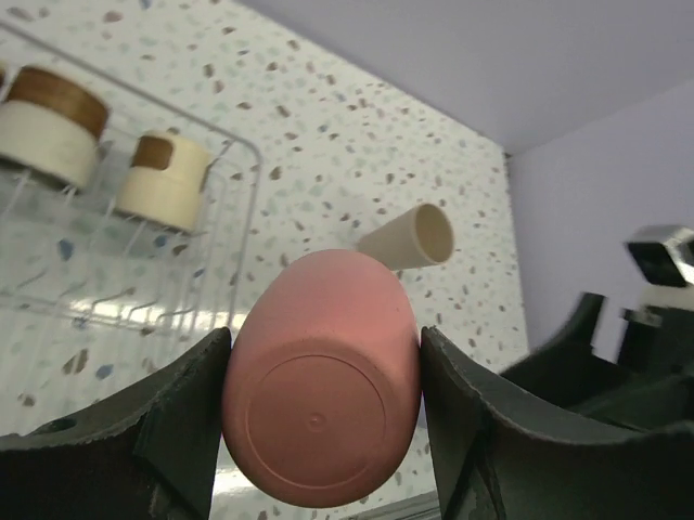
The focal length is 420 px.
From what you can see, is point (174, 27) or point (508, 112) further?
point (508, 112)

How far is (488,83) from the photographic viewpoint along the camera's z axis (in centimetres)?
81.3

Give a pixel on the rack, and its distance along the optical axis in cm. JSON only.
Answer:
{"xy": [248, 184], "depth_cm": 55.2}

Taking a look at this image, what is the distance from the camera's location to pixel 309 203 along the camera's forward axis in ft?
2.004

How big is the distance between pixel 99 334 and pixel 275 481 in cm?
37.2

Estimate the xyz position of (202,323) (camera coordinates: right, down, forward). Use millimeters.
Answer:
(-171, 67, 475)

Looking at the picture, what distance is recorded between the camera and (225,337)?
0.443 ft

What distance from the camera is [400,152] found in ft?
2.527

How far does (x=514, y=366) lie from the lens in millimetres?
346

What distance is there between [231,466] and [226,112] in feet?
1.424

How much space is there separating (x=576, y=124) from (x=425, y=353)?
1.000 metres

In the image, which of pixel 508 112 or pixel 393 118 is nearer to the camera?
pixel 393 118

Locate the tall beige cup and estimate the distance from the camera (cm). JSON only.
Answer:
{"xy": [409, 238], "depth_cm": 55.0}

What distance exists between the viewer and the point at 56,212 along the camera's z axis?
1.336 feet

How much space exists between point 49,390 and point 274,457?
36.8 centimetres

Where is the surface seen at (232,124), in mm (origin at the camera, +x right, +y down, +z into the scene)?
(-160, -184, 556)

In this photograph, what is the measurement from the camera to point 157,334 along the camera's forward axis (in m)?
0.443

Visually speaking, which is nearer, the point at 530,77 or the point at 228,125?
the point at 228,125

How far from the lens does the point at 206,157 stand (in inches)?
16.18
